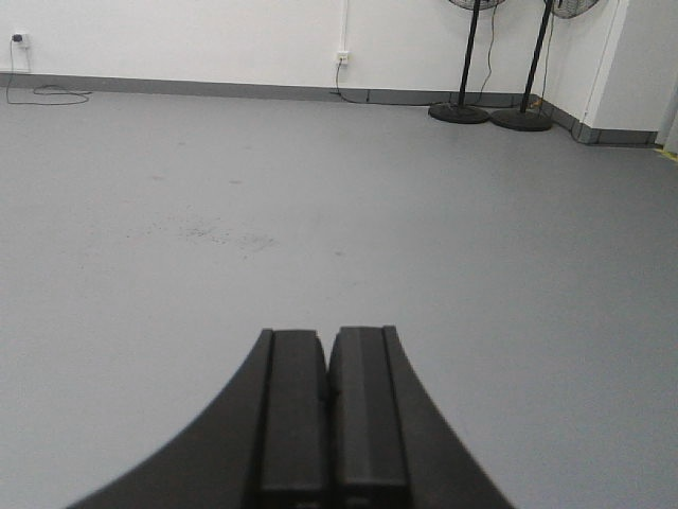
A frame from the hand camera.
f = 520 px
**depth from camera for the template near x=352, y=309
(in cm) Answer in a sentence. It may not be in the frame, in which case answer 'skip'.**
skip

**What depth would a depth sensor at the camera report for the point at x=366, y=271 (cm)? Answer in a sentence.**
The estimated depth of the point at x=366, y=271 from the camera is 177 centimetres.

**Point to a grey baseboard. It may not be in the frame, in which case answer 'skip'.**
x=213, y=86

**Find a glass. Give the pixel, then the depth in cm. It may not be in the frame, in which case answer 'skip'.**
skip

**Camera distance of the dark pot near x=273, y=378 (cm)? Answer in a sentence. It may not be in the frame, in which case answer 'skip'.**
skip

